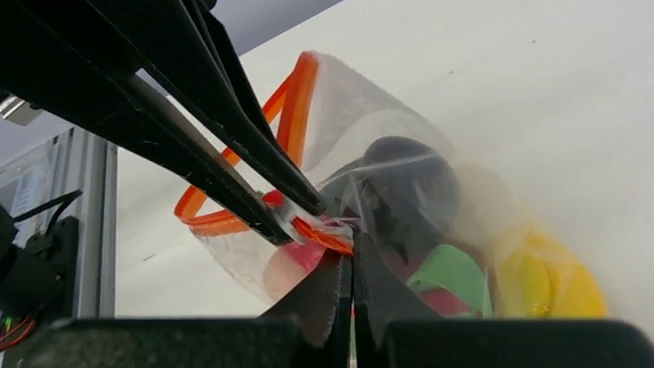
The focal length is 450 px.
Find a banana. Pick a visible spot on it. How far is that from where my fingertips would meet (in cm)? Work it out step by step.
Where the fingertips would meet: pixel (351, 242), depth ~ 14.9 cm
Banana: pixel (547, 282), depth ~ 31.3 cm
Ahead = object depth - fingertip depth = 31.3 - 14.9 = 16.4 cm
Right of the fingertips ~ 13.5 cm
Down from the fingertips ~ 5.0 cm
Total distance = sqrt(ahead**2 + right**2 + down**2) = sqrt(16.4**2 + 13.5**2 + 5.0**2) = 21.8 cm
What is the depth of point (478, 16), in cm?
52.7
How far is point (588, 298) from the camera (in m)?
0.301
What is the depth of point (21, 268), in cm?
44.3
